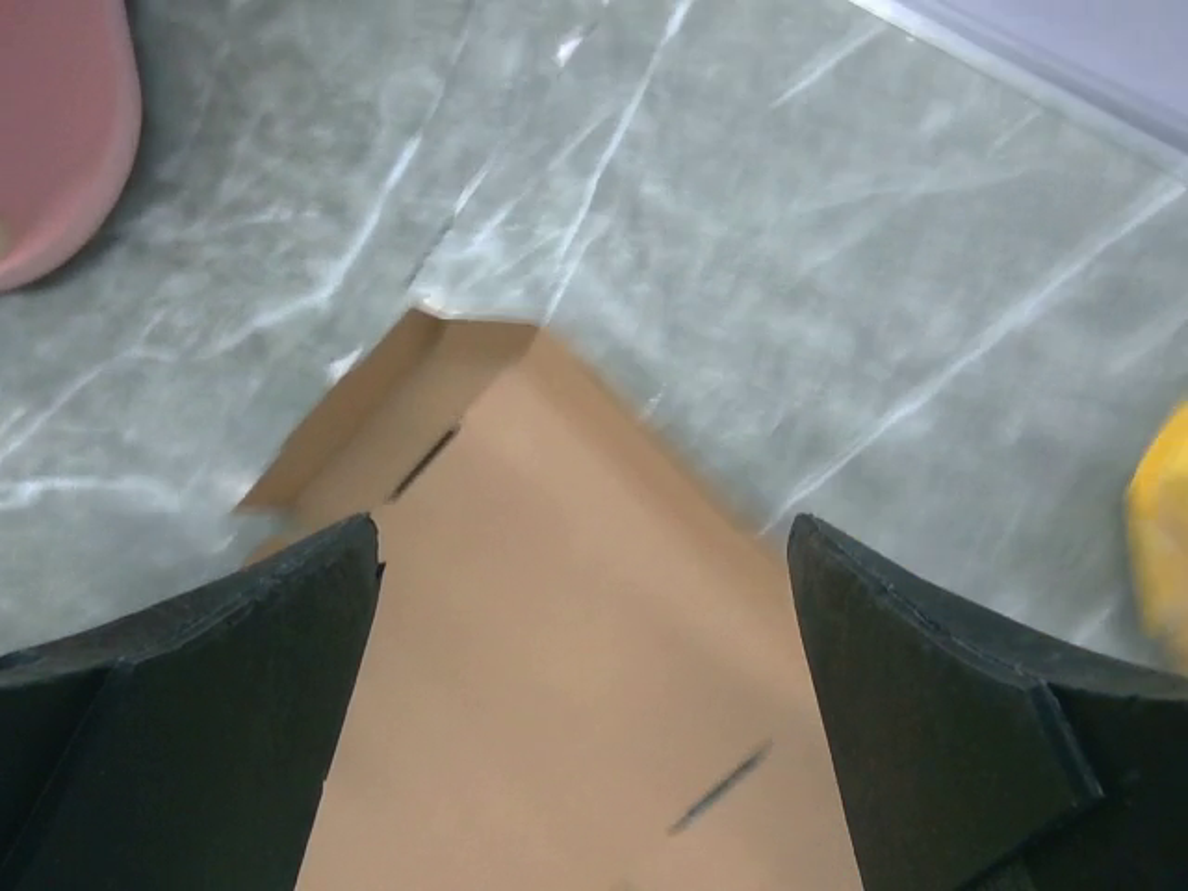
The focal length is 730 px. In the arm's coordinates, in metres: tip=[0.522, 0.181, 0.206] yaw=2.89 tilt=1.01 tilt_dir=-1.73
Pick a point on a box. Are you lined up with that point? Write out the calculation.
Box: at (583, 706)
Going straight down, the gripper lands at: (663, 535)
Gap right in the picture ≈ -0.038 m
Gap up in the picture ≈ -0.077 m
Picture right, in the arm's axes = (cos(yaw), sin(yaw)) = (cos(2.89), sin(2.89)) = (-0.969, 0.249)
Picture up, in the arm's axes = (-sin(yaw), cos(yaw)) = (-0.249, -0.969)
Move = gap right * picture right + gap up * picture up = -0.038 * (-0.969, 0.249) + (-0.077) * (-0.249, -0.969) = (0.056, 0.065) m
New position = tip + move = (0.522, 0.181) + (0.056, 0.065) = (0.578, 0.246) m
Distance to move = sqrt(0.056^2 + 0.065^2) = 0.086 m
Lined up (within 0.02 m)? 0.086 >= 0.02, so no
